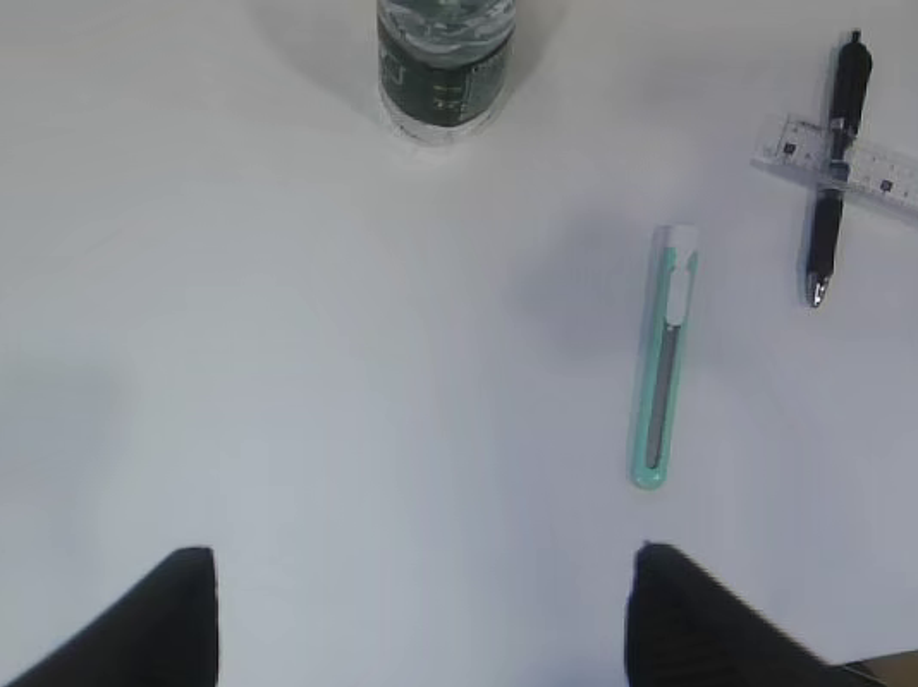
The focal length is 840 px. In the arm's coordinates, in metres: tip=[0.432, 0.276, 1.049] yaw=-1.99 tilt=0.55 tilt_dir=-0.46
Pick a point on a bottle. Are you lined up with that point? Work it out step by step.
Bottle: pixel (446, 60)
Spot straight below the gripper: (398, 559)
Gap right in the picture ≈ 0.017 m
Gap up in the picture ≈ 0.201 m
Picture right, in the arm's axes = (cos(yaw), sin(yaw)) = (cos(-1.99), sin(-1.99)) = (-0.407, -0.913)
Picture up, in the arm's axes = (-sin(yaw), cos(yaw)) = (0.913, -0.407)
Move = gap right × picture right + gap up × picture up = 0.017 × (-0.407, -0.913) + 0.201 × (0.913, -0.407) = (0.177, -0.097) m
New position = tip + move = (0.432, 0.276) + (0.177, -0.097) = (0.609, 0.179) m
Distance to move = √(0.177² + (-0.097)²) = 0.202 m
Lined up (within 0.02 m)? 0.202 ≥ 0.02, so no
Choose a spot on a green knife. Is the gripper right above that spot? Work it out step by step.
Green knife: pixel (664, 378)
Spot straight below the gripper: (398, 559)
Gap right in the picture ≈ 0.124 m
Gap up in the picture ≈ 0.085 m
Picture right, in the arm's axes = (cos(yaw), sin(yaw)) = (cos(-1.99), sin(-1.99)) = (-0.407, -0.913)
Picture up, in the arm's axes = (-sin(yaw), cos(yaw)) = (0.913, -0.407)
Move = gap right × picture right + gap up × picture up = 0.124 × (-0.407, -0.913) + 0.085 × (0.913, -0.407) = (0.027, -0.148) m
New position = tip + move = (0.432, 0.276) + (0.027, -0.148) = (0.459, 0.128) m
Distance to move = √(0.027² + (-0.148)²) = 0.150 m
Lined up (within 0.02 m)? 0.150 ≥ 0.02, so no
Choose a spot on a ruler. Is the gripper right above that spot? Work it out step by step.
Ruler: pixel (870, 167)
Spot straight below the gripper: (398, 559)
Gap right in the picture ≈ 0.234 m
Gap up in the picture ≈ 0.195 m
Picture right, in the arm's axes = (cos(yaw), sin(yaw)) = (cos(-1.99), sin(-1.99)) = (-0.407, -0.913)
Picture up, in the arm's axes = (-sin(yaw), cos(yaw)) = (0.913, -0.407)
Move = gap right × picture right + gap up × picture up = 0.234 × (-0.407, -0.913) + 0.195 × (0.913, -0.407) = (0.083, -0.293) m
New position = tip + move = (0.432, 0.276) + (0.083, -0.293) = (0.515, -0.017) m
Distance to move = √(0.083² + (-0.293)²) = 0.305 m
Lined up (within 0.02 m)? 0.305 ≥ 0.02, so no
